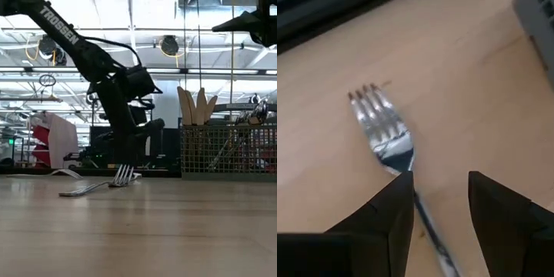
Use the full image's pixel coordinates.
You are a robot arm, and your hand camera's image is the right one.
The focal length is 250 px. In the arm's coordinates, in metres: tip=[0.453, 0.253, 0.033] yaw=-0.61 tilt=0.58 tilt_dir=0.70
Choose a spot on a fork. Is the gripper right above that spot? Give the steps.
Fork: pixel (383, 132)
Going straight down, the gripper lands at: (429, 186)
Offset right in the picture ≈ -0.026 m
Offset up in the picture ≈ 0.028 m
Picture right, in the arm's axes = (cos(yaw), sin(yaw)) = (cos(-0.61), sin(-0.61)) = (0.820, -0.573)
Picture up, in the arm's axes = (-sin(yaw), cos(yaw)) = (0.573, 0.820)
Move = offset right × picture right + offset up × picture up = -0.026 × (0.820, -0.573) + 0.028 × (0.573, 0.820) = (-0.005, 0.038) m
New position = tip + move = (0.453, 0.253) + (-0.005, 0.038) = (0.448, 0.291) m
Distance to move = √((-0.005)² + 0.038²) = 0.038 m
Lined up (within 0.02 m)? 0.038 ≥ 0.02, so no
